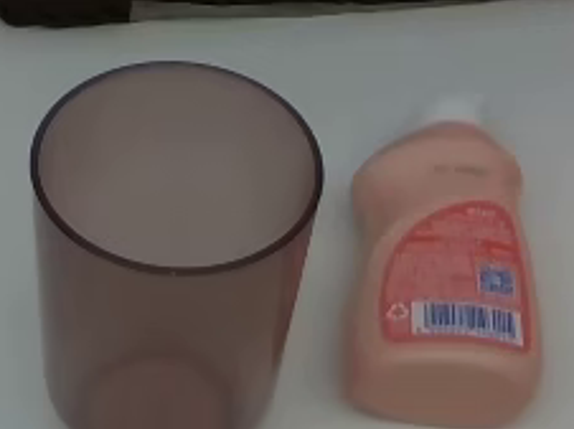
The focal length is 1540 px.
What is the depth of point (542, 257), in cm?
47.8
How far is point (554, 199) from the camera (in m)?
0.493
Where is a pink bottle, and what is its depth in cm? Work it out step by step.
Location: (440, 318)
Edge pixels: (367, 259), (530, 268)
Apparent size = √((530 − 367)² + (268 − 259)²) = 163 px
Actual size ≈ 4.6 cm
Distance from the camera = focal length × actual size ÷ apparent size = 1540 × 4.6 ÷ 163 = 43.5 cm
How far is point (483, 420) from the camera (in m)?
0.430
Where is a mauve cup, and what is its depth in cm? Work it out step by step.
Location: (176, 173)
Edge pixels: (39, 269), (300, 269)
Apparent size = 300 − 39 = 261 px
Actual size ≈ 6.2 cm
Distance from the camera = focal length × actual size ÷ apparent size = 1540 × 6.2 ÷ 261 = 36.6 cm
